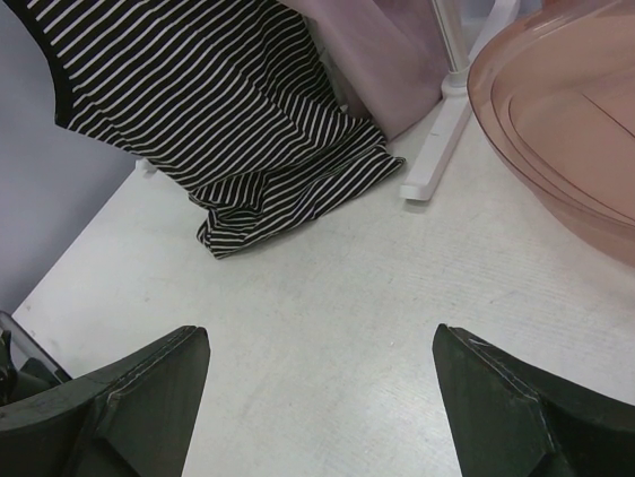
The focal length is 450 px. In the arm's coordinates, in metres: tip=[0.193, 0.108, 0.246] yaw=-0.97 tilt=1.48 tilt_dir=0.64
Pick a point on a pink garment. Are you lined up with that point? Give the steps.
Pink garment: pixel (384, 44)
Where the gripper would land if it went straight down: (456, 466)
Error right in the picture: about 0.014 m, after correcting for the viewing angle (in raw pixels, the point is left of the landing spot)
Error up in the picture: about 0.410 m
Picture right, in the arm's axes = (cos(yaw), sin(yaw)) = (cos(-0.97), sin(-0.97)) = (0.565, -0.825)
Picture up, in the arm's axes = (-sin(yaw), cos(yaw)) = (0.825, 0.565)
Move = error right * picture right + error up * picture up = 0.014 * (0.565, -0.825) + 0.410 * (0.825, 0.565) = (0.346, 0.220) m
Target = tip + move = (0.193, 0.108) + (0.346, 0.220) = (0.539, 0.328) m
Distance to move = sqrt(0.346^2 + 0.220^2) = 0.410 m
Lined up (within 0.02 m)? 0.410 >= 0.02, so no
